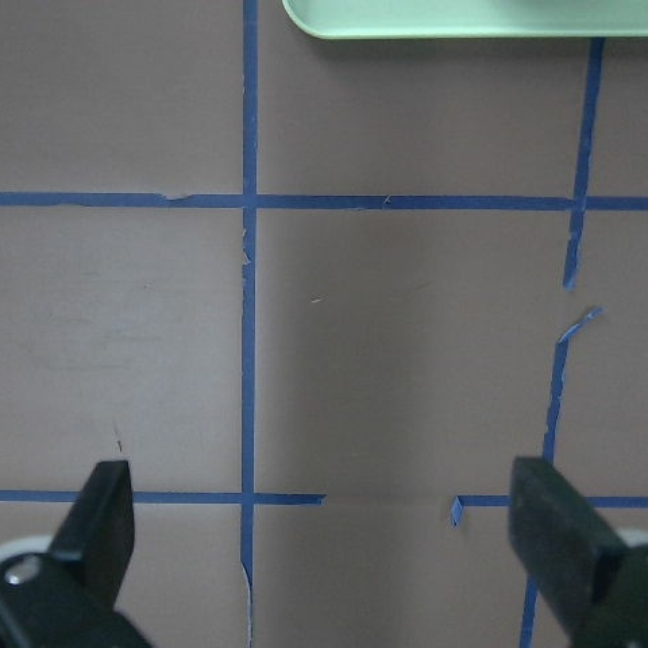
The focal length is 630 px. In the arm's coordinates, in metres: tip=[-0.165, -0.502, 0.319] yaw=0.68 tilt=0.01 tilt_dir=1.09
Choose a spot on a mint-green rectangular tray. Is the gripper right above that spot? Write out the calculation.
Mint-green rectangular tray: at (327, 19)
Where the gripper would land: (295, 287)
Offset right in the picture ~ 0.025 m
Offset up in the picture ~ 0.185 m
Picture right, in the arm's axes = (cos(yaw), sin(yaw)) = (cos(0.68), sin(0.68)) = (0.778, 0.629)
Picture up, in the arm's axes = (-sin(yaw), cos(yaw)) = (-0.629, 0.778)
Move = offset right * picture right + offset up * picture up = 0.025 * (0.778, 0.629) + 0.185 * (-0.629, 0.778) = (-0.097, 0.160) m
Target = tip + move = (-0.165, -0.502) + (-0.097, 0.160) = (-0.262, -0.342) m
Distance to move = sqrt((-0.097)**2 + 0.160**2) = 0.187 m
Lined up (within 0.02 m)? 0.187 >= 0.02, so no
